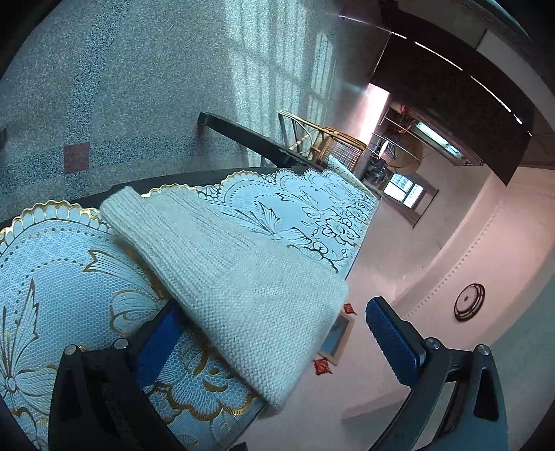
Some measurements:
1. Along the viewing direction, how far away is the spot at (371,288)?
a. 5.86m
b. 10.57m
a
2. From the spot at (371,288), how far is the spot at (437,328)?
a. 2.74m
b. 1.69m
a
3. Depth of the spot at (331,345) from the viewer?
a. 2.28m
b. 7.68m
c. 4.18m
c
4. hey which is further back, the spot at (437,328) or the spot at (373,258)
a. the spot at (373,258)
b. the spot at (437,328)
a
